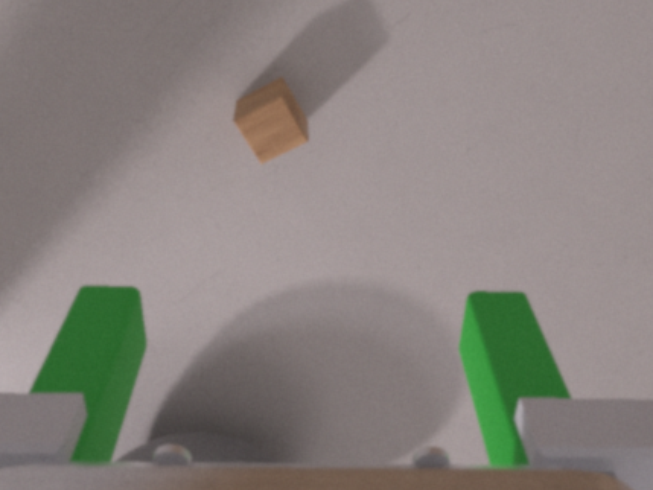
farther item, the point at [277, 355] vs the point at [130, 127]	The point at [277, 355]
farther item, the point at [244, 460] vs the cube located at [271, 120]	The point at [244, 460]
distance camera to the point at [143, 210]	14.9 inches
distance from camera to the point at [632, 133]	14.4 inches
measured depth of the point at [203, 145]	14.1 inches
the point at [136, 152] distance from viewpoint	14.1 inches
